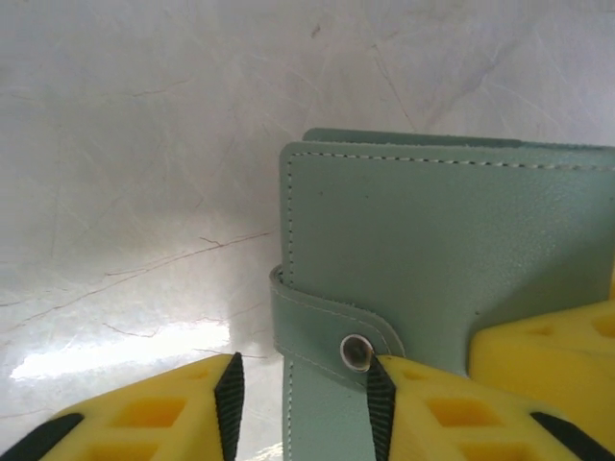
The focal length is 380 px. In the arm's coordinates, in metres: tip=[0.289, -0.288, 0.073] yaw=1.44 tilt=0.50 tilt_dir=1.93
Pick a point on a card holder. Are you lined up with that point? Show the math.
Card holder: at (442, 240)
Going straight down, the gripper lands at: (277, 342)
Gap right in the picture ~ 0.029 m
Gap up in the picture ~ 0.034 m
Picture right, in the arm's axes = (cos(yaw), sin(yaw)) = (cos(1.44), sin(1.44)) = (0.130, 0.991)
Picture up, in the arm's axes = (-sin(yaw), cos(yaw)) = (-0.991, 0.130)
Move = gap right * picture right + gap up * picture up = 0.029 * (0.130, 0.991) + 0.034 * (-0.991, 0.130) = (-0.030, 0.033) m
Goal = tip + move = (0.289, -0.288) + (-0.030, 0.033) = (0.259, -0.255) m
Length of the move = sqrt((-0.030)**2 + 0.033**2) = 0.045 m
Lined up (within 0.02 m)? 0.045 >= 0.02, so no
